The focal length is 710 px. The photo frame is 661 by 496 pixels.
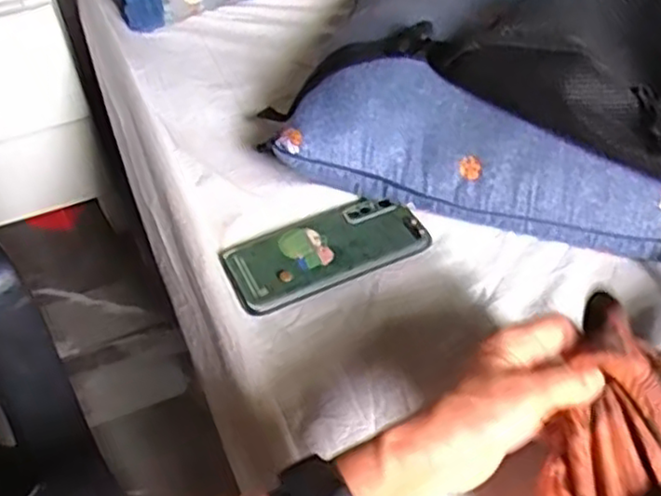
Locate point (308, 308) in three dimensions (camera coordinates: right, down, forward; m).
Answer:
(-0.017, 0.046, 0.541)

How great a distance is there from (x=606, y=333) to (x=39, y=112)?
83.5 centimetres

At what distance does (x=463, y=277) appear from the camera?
21.93 inches

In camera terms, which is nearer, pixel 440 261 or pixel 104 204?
pixel 440 261

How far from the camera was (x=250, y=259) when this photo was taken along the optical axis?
0.574m

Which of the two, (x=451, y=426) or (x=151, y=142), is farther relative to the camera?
(x=151, y=142)

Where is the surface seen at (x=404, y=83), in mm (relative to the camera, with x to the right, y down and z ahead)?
(61, -137, 588)

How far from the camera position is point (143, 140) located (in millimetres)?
675

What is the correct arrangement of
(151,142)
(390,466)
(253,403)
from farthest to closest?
(151,142)
(253,403)
(390,466)

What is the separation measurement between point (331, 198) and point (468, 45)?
16.8 cm

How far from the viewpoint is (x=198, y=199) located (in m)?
0.630

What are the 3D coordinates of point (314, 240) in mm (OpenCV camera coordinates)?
(-13, -6, 580)

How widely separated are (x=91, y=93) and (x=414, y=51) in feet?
1.765

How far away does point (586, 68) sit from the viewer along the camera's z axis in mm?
533

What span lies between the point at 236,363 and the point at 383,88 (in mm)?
254

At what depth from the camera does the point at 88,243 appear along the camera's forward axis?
1.207 meters

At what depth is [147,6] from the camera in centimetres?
79.3

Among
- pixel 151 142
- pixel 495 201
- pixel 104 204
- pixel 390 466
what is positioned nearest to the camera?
pixel 390 466

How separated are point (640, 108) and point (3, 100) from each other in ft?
2.624

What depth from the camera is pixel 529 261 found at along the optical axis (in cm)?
56.6

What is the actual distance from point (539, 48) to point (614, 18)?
77mm

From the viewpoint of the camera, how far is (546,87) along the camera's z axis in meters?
0.552

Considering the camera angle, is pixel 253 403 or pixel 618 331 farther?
pixel 253 403
